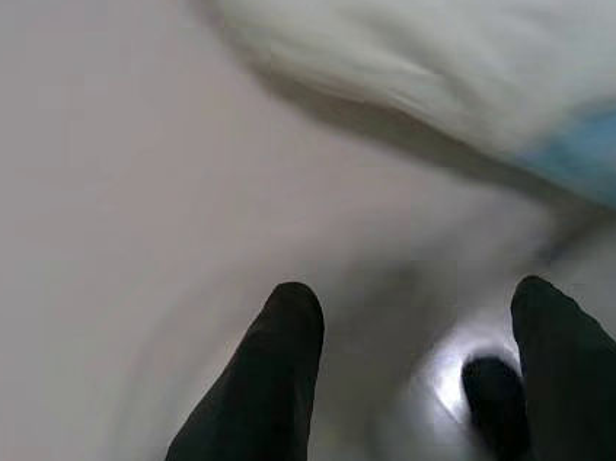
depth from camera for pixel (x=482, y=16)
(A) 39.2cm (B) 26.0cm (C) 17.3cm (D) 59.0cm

(C) 17.3cm

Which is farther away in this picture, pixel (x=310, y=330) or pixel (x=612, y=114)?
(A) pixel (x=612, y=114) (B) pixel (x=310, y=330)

(A) pixel (x=612, y=114)

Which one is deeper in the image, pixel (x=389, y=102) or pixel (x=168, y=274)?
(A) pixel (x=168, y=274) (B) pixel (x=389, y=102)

(A) pixel (x=168, y=274)

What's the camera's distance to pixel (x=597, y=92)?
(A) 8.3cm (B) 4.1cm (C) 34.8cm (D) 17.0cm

(D) 17.0cm

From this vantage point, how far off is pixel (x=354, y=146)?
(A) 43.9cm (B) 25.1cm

(B) 25.1cm

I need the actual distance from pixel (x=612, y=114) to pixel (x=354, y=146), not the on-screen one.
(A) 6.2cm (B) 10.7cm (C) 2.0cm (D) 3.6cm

(B) 10.7cm

